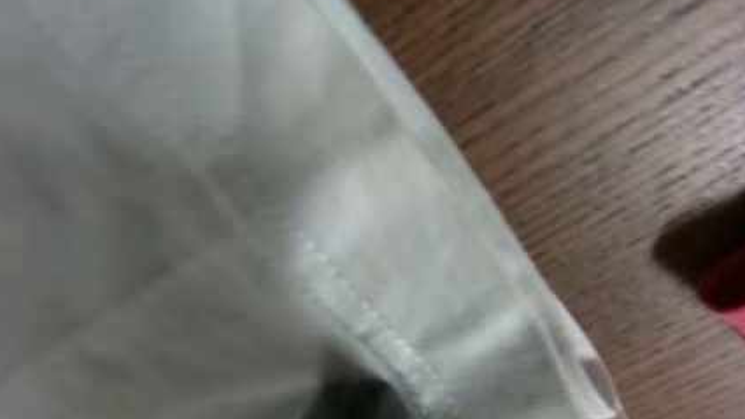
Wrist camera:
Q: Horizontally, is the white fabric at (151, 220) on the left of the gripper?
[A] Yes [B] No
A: [A]
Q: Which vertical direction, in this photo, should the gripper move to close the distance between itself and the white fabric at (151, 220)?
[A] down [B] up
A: [B]
